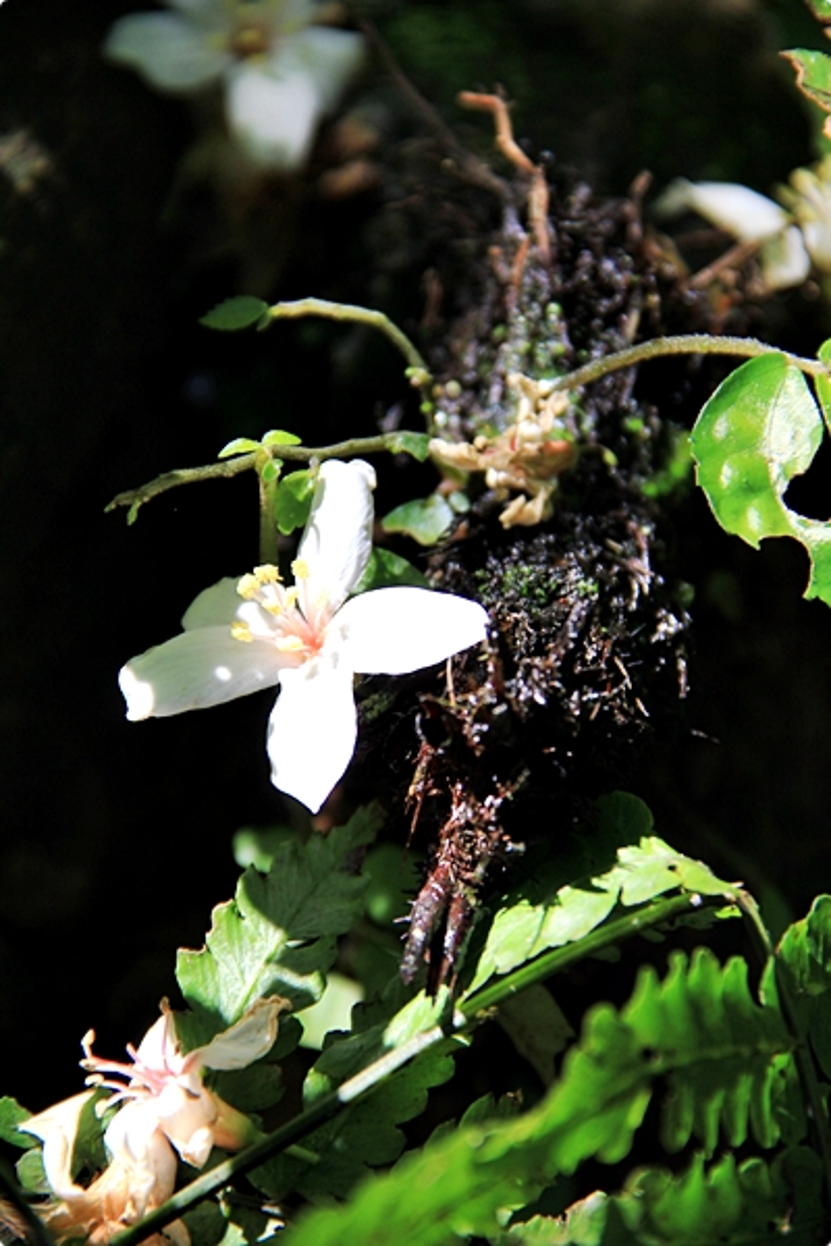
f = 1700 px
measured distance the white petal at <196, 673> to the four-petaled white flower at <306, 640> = 1.6cm
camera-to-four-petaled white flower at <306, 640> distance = 23.1cm
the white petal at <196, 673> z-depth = 22.8cm
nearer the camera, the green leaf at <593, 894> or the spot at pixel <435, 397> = the green leaf at <593, 894>
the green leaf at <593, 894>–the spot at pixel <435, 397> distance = 8.5cm
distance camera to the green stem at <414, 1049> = 21.4cm
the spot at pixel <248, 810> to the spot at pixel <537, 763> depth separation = 5.2cm
